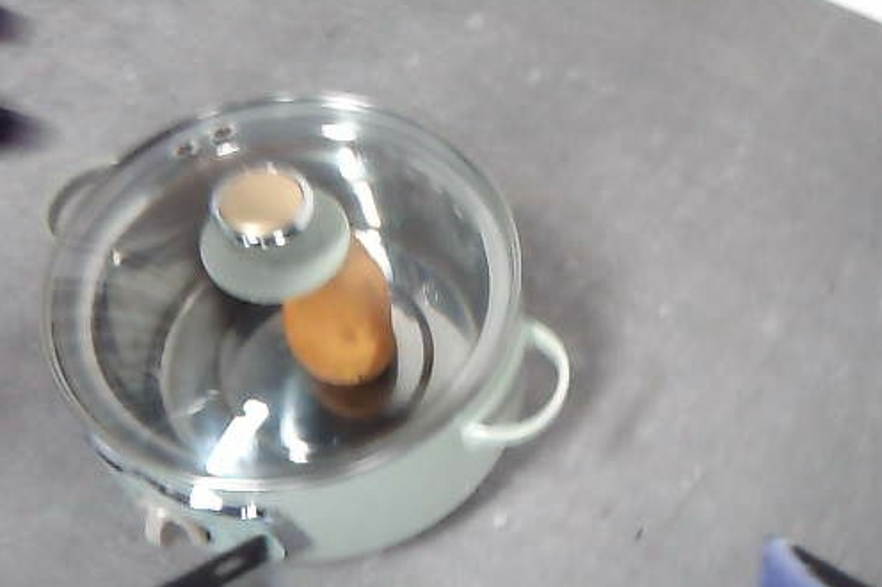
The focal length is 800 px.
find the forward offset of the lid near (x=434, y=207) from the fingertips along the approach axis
36.6 cm or so.

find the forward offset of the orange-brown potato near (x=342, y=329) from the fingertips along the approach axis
31.2 cm or so.

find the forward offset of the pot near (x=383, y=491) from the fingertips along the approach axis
23.7 cm or so.

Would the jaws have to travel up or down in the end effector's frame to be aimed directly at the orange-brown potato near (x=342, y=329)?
It's down in the gripper's frame.

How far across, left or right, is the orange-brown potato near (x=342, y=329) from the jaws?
Just about 9.8 cm to the left.

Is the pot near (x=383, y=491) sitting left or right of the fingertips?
My answer: left.

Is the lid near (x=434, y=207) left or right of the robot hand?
That's left.

